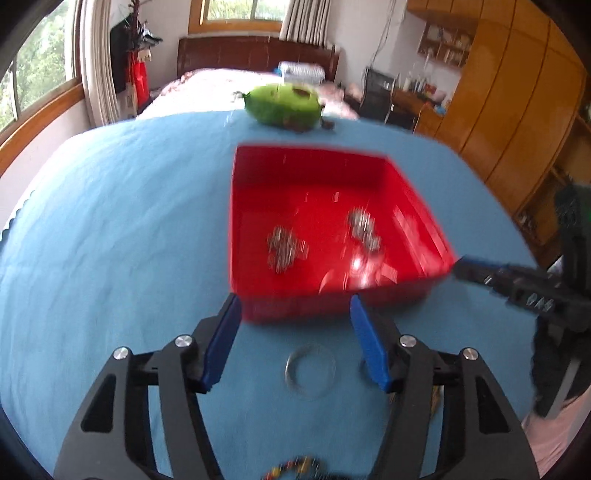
[request] What's the z-distance of the blue cloth-covered table at (x=111, y=222) from the camera, in inches? Return JSON.
[reply] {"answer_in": 9.9}
[request] Okay, how far behind the surface at (x=232, y=364) does the surface at (x=220, y=252) sit, in inches? Return JSON.
[reply] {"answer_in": 2.8}
[request] Compute the depth of the surface at (x=131, y=312) in camera coordinates. Give it in inches. Return JSON.
[reply] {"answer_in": 7.4}
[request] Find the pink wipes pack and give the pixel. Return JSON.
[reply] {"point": null}
